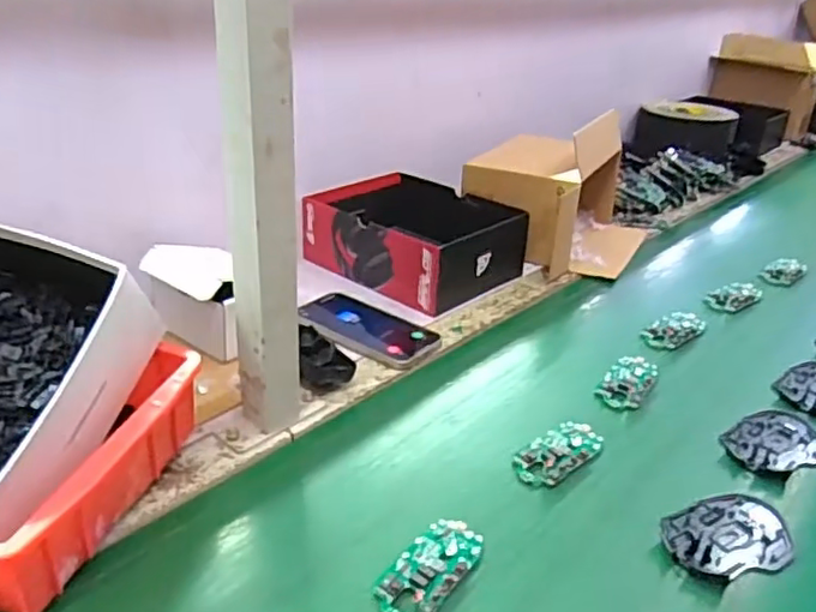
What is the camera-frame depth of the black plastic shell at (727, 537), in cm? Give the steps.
Opposite edges: (661, 538), (792, 538)
Physical size across the line of sight ≈ 10.3 cm
Size in the image = 792 − 661 = 131 px
Focal length ≈ 710 px
Distance from the camera = focal length × physical size / size in the image = 710 × 10.3 / 131 = 55.8 cm
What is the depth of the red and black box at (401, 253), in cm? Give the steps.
Opposite edges: (302, 199), (523, 272)
Physical size across the line of sight ≈ 31.1 cm
Size in the image = √((523 − 302)² + (272 − 199)²) = 233 px
Distance from the camera = focal length × physical size / size in the image = 710 × 31.1 / 233 = 94.8 cm
